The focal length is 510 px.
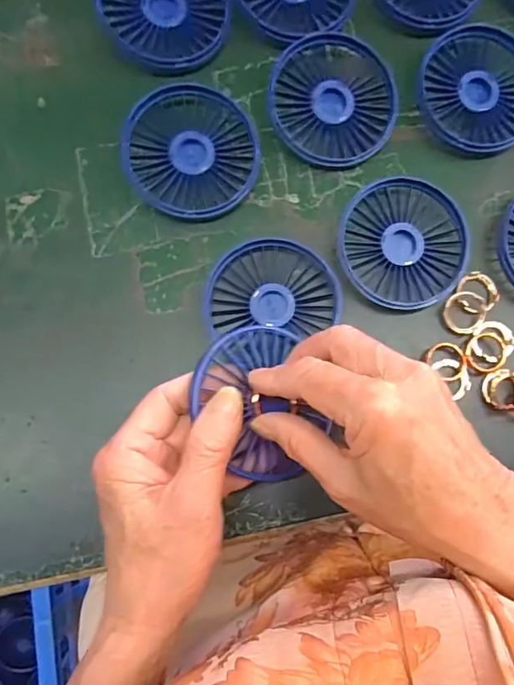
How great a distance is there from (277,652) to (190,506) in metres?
0.076

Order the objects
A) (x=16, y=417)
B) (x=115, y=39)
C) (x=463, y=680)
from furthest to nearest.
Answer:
1. (x=115, y=39)
2. (x=16, y=417)
3. (x=463, y=680)

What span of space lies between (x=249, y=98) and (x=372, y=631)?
347mm

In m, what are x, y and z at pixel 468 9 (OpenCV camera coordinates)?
(0.154, -0.238, 0.382)

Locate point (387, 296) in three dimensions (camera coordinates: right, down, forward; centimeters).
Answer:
(8.9, -3.0, 34.4)

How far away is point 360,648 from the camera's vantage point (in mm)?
197

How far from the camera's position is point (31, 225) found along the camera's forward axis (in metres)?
0.366

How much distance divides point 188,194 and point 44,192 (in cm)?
9.7

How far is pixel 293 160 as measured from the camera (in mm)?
373

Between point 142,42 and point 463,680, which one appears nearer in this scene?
point 463,680

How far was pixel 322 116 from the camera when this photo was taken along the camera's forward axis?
369mm

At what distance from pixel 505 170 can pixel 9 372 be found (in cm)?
36.9

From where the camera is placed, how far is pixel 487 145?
0.364 m

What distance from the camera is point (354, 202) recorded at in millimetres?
352

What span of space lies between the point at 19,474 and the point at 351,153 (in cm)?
30.6

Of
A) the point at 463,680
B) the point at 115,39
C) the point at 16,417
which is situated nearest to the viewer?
the point at 463,680

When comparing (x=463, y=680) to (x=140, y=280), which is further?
(x=140, y=280)

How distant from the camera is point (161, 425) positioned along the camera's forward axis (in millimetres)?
277

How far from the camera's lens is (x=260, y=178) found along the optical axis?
1.215ft

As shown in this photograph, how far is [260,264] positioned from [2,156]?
18.5cm

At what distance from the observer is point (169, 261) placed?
358 millimetres

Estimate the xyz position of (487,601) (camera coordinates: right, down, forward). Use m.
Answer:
(0.096, 0.108, 0.197)
